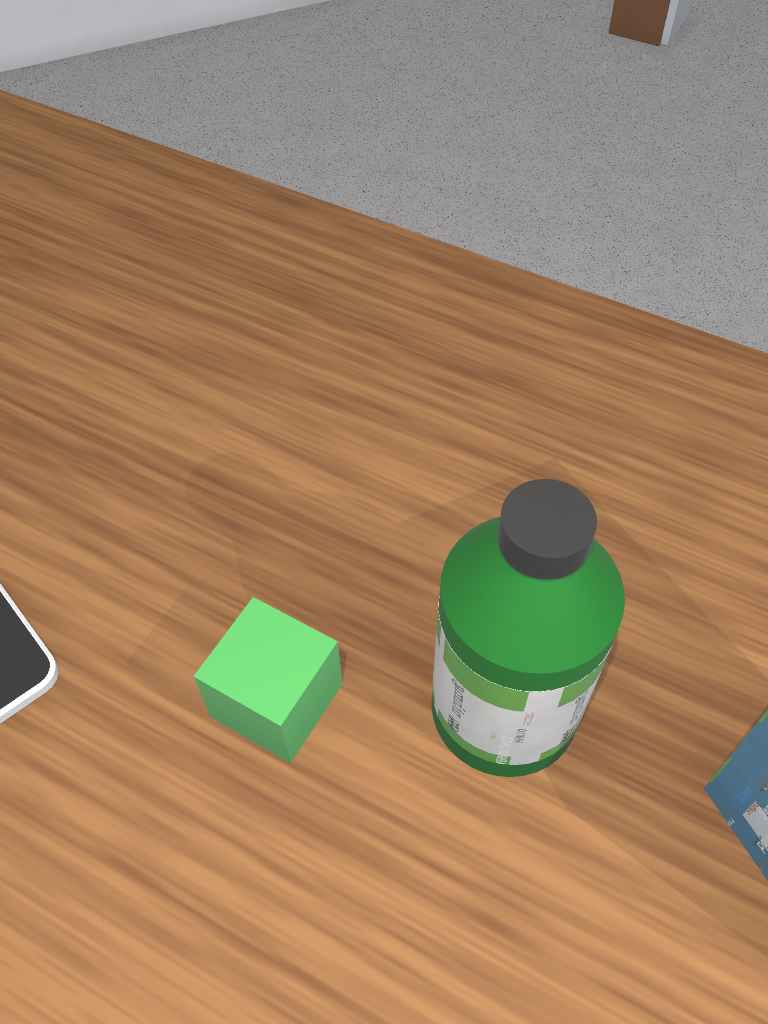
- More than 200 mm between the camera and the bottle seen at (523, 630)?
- yes
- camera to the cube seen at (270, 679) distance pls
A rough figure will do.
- Roughly 381 mm.
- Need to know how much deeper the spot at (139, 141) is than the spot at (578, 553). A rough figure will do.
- Just about 367 mm.
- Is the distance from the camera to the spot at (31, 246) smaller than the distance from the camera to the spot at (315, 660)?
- no
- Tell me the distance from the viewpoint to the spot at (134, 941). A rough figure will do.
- Looks like 365 mm.
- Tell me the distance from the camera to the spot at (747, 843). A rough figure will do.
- The camera is 378 mm from the spot at (747, 843).
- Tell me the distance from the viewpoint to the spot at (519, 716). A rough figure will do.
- Approximately 346 mm.
